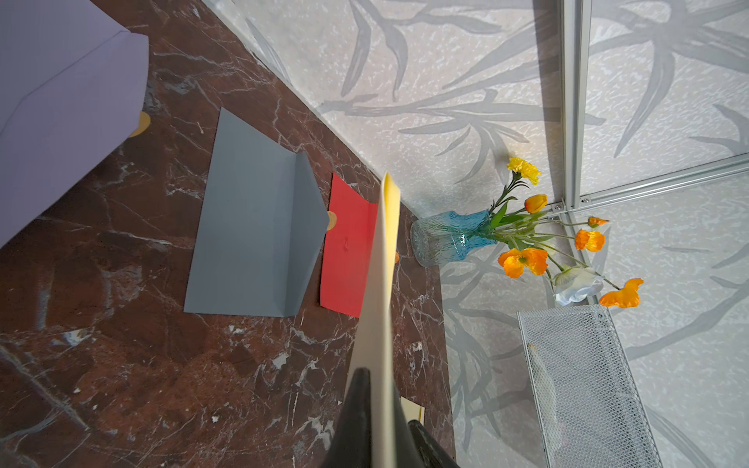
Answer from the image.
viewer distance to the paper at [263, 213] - 33 cm
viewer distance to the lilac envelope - 21 cm
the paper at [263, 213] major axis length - 22 cm
